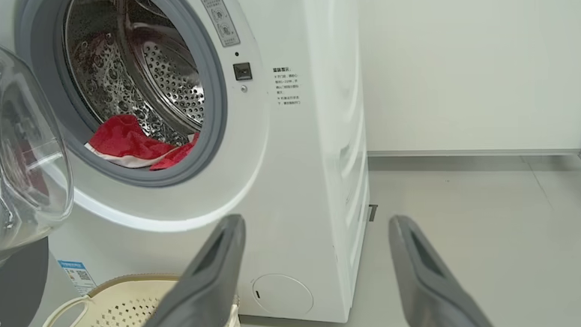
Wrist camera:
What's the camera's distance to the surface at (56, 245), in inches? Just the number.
26.0
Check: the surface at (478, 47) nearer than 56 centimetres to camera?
No
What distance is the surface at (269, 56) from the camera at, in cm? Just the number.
40.7
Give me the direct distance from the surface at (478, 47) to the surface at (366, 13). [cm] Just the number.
26.4
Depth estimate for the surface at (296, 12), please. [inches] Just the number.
14.9
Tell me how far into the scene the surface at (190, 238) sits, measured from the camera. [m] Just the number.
0.575
